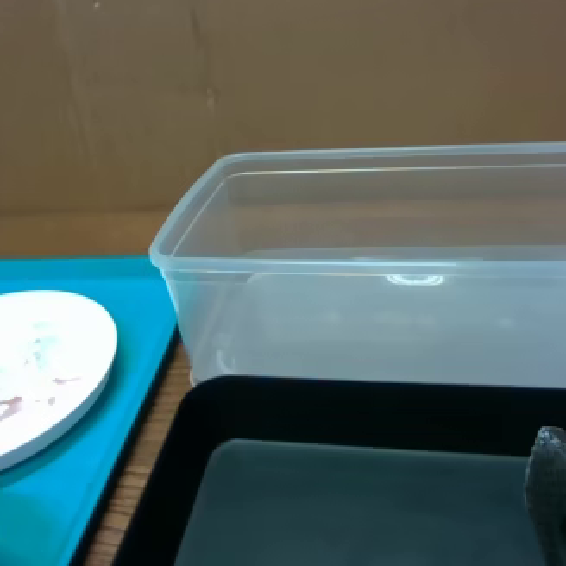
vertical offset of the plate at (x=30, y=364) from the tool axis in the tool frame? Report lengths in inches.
Down by 6.6 inches.
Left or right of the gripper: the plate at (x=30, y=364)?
Left.
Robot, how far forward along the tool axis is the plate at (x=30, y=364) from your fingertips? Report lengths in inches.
10.2 inches.
